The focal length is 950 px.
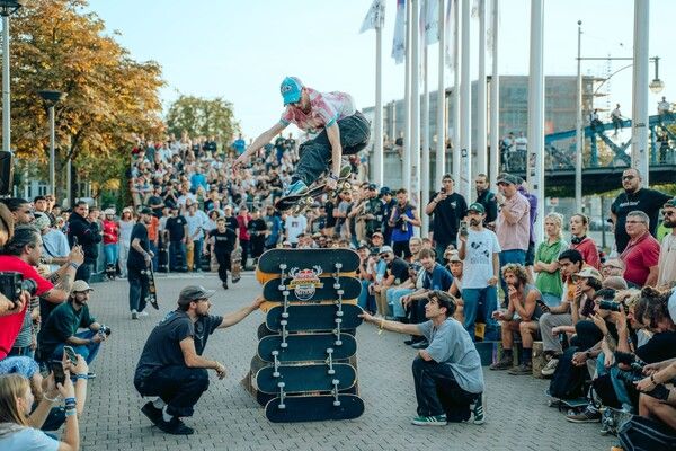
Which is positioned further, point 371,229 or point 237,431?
point 371,229

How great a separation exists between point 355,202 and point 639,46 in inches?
353

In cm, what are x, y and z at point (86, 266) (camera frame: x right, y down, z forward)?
(-526, 86, 1988)

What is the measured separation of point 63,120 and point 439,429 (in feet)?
115

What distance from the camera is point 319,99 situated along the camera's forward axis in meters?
9.50

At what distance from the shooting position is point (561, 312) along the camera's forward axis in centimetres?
1252

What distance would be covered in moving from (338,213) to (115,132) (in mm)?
23942

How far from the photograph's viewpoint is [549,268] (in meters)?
13.5

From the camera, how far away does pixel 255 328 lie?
19.2m

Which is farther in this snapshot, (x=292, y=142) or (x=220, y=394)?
(x=292, y=142)

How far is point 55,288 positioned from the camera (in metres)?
8.12

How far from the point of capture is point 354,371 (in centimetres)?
1124

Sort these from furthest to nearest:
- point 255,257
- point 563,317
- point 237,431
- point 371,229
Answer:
1. point 255,257
2. point 371,229
3. point 563,317
4. point 237,431

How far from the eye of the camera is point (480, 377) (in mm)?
10641

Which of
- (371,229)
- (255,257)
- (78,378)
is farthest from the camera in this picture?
(255,257)

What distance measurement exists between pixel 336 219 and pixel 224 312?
4.43 metres

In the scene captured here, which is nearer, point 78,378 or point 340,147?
point 78,378

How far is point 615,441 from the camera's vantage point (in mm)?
9688

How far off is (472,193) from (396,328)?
22.3 meters

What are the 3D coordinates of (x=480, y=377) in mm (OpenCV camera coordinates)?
(1594, 1694, 10641)

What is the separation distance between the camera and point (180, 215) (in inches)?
1188

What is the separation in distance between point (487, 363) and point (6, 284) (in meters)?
8.90

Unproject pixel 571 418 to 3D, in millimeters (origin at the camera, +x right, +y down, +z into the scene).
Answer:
(2610, 2157, 10625)
